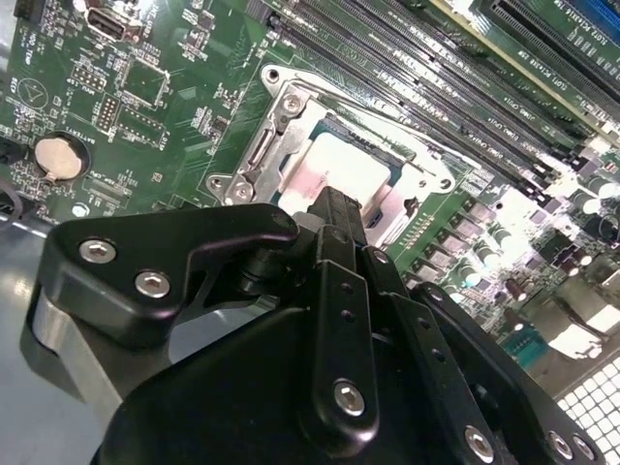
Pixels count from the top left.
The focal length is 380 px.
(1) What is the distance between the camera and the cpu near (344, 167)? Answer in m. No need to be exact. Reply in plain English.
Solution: It's roughly 0.17m from the lens.
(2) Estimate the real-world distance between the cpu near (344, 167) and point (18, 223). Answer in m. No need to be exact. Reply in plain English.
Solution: I get 0.16m.
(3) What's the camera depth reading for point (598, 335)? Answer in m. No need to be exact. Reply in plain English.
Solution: Maybe 0.20m.
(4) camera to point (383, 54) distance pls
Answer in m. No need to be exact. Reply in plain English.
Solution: Roughly 0.16m.
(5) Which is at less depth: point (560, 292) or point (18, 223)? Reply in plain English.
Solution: Going with point (18, 223).
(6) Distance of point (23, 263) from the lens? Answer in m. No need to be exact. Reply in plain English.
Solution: 0.17m or so.
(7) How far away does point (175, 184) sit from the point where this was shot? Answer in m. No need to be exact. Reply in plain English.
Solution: That's 0.18m.
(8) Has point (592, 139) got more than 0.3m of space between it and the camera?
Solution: no
